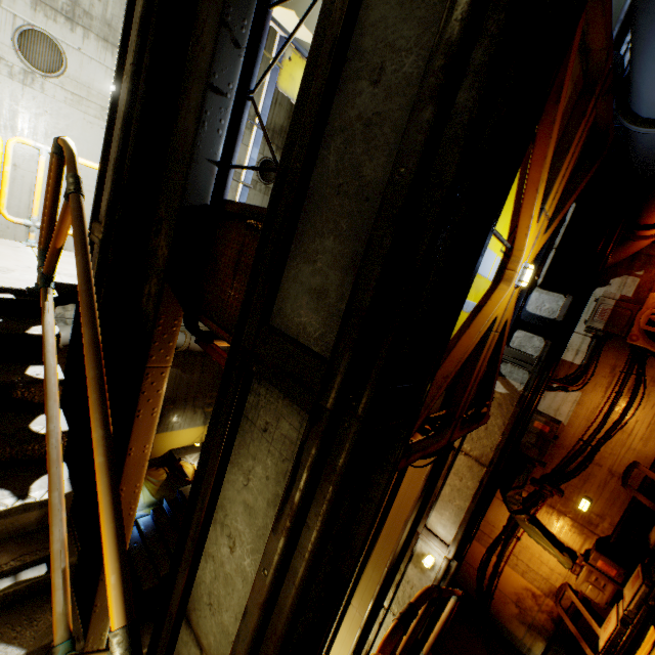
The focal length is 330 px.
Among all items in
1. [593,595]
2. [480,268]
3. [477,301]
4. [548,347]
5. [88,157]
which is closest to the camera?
[480,268]

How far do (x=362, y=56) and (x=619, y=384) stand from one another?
6796mm

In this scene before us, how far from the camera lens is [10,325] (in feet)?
8.91

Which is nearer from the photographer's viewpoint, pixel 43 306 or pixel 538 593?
pixel 43 306

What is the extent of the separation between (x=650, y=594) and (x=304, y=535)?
5.46 metres

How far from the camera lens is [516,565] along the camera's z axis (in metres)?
6.42

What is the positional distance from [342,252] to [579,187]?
10.3ft

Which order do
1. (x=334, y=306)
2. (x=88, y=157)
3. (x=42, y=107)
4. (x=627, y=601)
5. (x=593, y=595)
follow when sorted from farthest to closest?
(x=88, y=157)
(x=42, y=107)
(x=593, y=595)
(x=627, y=601)
(x=334, y=306)

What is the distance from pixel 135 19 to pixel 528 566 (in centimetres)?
982

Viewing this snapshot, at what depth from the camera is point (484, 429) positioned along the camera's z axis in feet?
15.0

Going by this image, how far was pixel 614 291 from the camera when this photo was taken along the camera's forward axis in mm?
5707

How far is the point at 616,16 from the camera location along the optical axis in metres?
3.83

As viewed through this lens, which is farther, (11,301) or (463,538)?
(463,538)

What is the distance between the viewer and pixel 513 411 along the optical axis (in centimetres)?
429

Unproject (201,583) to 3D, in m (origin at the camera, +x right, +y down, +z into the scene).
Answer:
(-0.64, 1.30, 1.66)

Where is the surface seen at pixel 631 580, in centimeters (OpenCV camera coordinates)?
(439, 366, 473)

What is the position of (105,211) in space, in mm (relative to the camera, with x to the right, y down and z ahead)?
(-2022, -1060, 2988)

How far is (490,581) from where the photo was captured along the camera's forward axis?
6617 mm

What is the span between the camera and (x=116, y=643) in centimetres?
119

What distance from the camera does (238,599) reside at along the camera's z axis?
145 cm

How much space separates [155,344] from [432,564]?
16.2ft

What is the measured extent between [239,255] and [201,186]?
734mm

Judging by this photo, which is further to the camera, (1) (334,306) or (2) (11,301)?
(2) (11,301)
